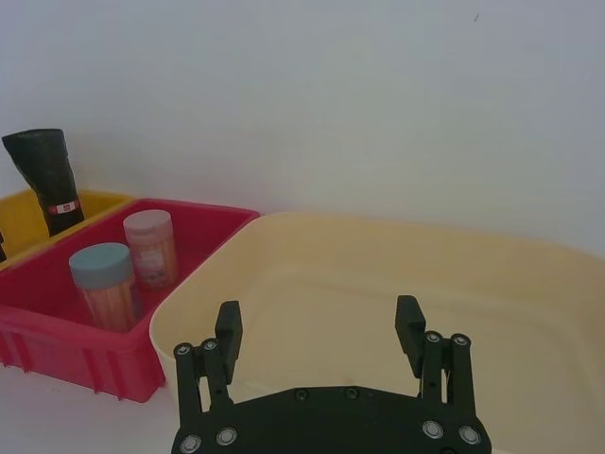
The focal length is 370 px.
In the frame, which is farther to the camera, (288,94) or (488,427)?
(288,94)

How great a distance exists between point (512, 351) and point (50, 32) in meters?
0.623

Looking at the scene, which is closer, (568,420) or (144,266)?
(568,420)

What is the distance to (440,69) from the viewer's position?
350 millimetres

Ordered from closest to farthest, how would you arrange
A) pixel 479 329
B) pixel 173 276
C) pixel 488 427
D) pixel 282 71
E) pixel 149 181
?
pixel 488 427 < pixel 479 329 < pixel 282 71 < pixel 173 276 < pixel 149 181

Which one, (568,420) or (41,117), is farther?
(41,117)

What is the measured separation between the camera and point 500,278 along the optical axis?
1.263 feet

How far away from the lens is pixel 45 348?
0.286 m

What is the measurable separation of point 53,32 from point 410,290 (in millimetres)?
528

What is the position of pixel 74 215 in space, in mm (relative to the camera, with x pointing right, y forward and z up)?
(-289, 465, 15)

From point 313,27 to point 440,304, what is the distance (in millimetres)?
313

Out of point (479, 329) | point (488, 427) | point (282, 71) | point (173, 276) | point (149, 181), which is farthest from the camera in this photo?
point (149, 181)

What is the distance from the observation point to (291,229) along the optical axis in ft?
1.431

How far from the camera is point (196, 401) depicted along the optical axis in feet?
0.409

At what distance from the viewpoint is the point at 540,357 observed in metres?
0.328

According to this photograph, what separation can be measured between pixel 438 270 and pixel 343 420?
331 millimetres

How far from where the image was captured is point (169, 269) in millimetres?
419

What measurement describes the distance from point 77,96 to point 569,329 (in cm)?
62.2

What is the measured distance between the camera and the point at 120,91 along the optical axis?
0.456 meters

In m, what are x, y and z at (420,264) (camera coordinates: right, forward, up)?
(0.129, 0.408, -0.041)

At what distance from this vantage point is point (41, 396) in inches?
11.62

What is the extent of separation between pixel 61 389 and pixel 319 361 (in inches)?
8.44

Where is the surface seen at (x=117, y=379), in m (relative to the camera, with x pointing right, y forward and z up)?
(-0.139, 0.277, -0.115)
